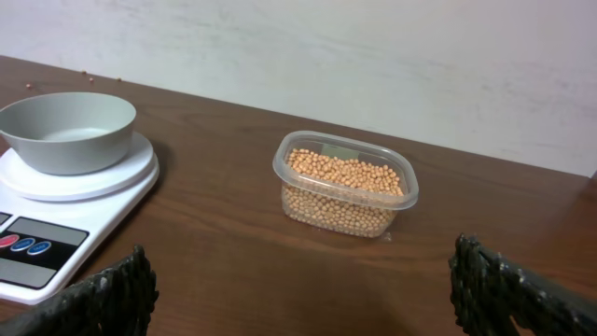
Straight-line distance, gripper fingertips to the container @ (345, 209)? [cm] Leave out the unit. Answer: 22.7
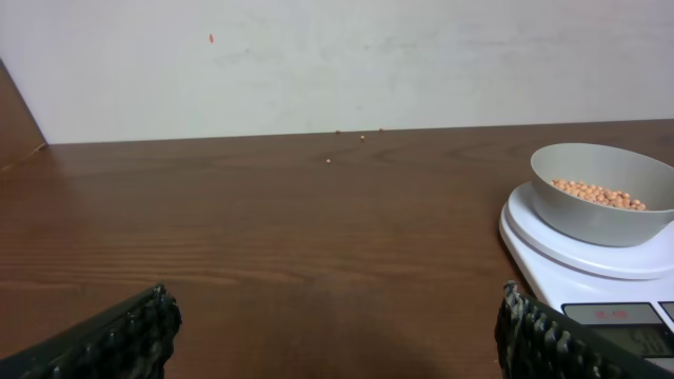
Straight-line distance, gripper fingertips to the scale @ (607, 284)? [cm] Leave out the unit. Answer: 27.7
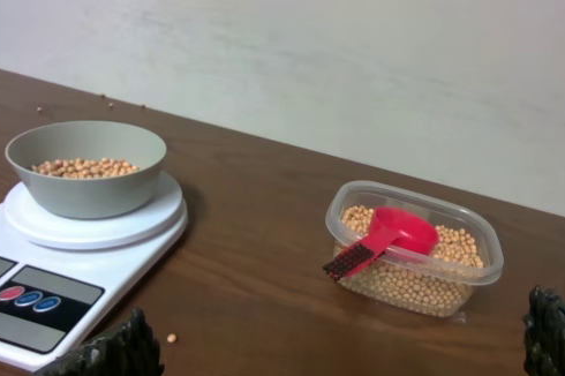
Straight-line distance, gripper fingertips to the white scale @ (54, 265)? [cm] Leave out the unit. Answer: 28.3
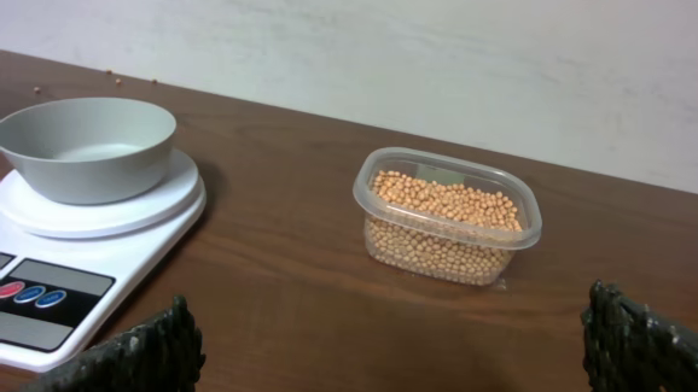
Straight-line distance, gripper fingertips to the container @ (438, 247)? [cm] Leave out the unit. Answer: 22.6
